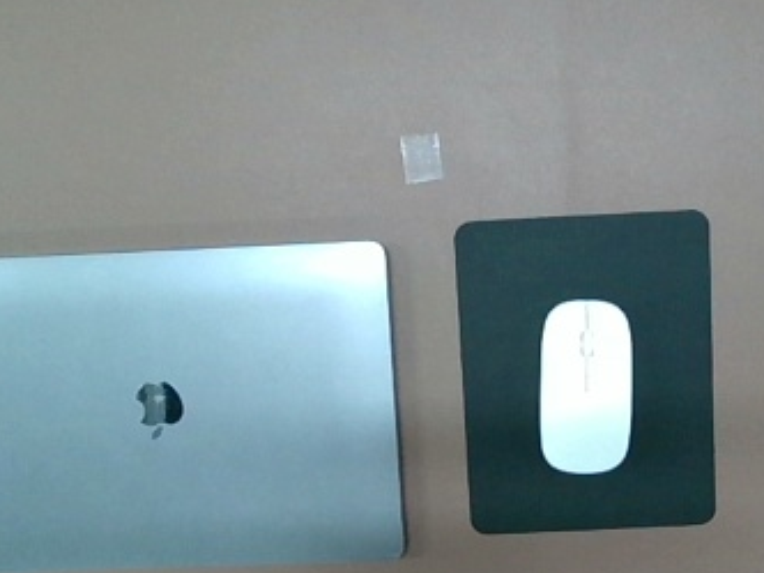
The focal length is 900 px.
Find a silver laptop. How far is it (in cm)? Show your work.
Pixel: (153, 406)
Opposite edges: (156, 251), (171, 563)
Size in pixels = sqrt((171 - 156)^2 + (563 - 251)^2) = 312 px
Physical size ≈ 20.9 cm
Distance = focal length * physical size / size in pixels = 900 * 20.9 / 312 = 60.3 cm
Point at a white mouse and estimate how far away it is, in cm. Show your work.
Pixel: (587, 334)
Opposite edges: (585, 300), (585, 472)
Size in pixels = 472 - 300 = 172 px
Physical size ≈ 11.4 cm
Distance = focal length * physical size / size in pixels = 900 * 11.4 / 172 = 59.7 cm
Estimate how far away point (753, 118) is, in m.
0.56
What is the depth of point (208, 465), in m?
0.59
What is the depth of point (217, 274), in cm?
57.3
